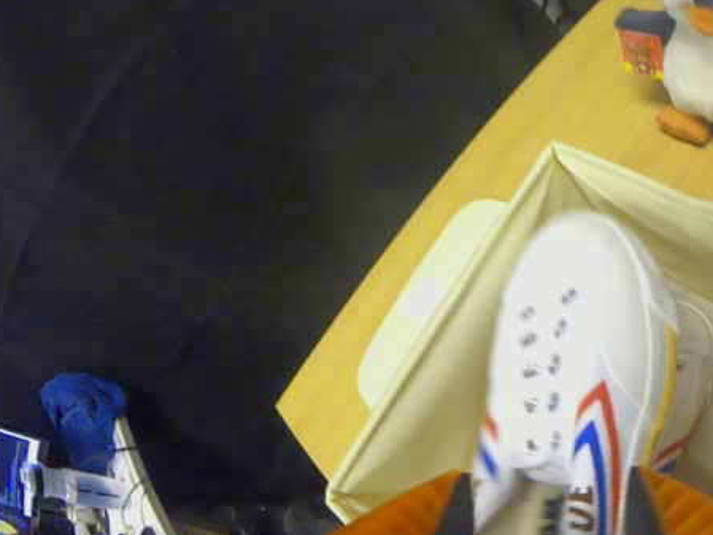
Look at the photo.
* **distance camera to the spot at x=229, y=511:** 58 in
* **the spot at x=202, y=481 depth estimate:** 47 in
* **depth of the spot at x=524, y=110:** 22 in
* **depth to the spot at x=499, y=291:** 11 in
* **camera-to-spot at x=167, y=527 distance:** 29 in
